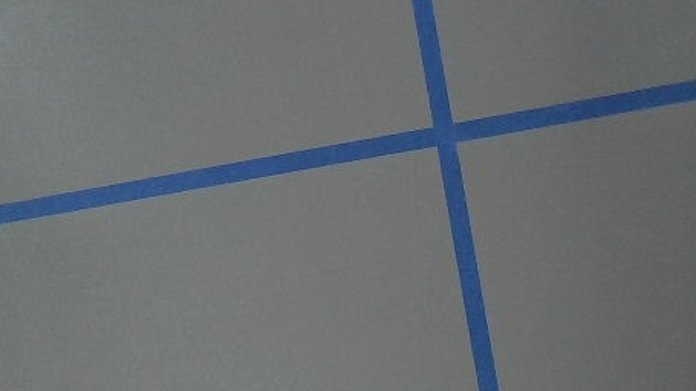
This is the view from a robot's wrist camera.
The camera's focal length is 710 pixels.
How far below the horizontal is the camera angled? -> Roughly 85 deg
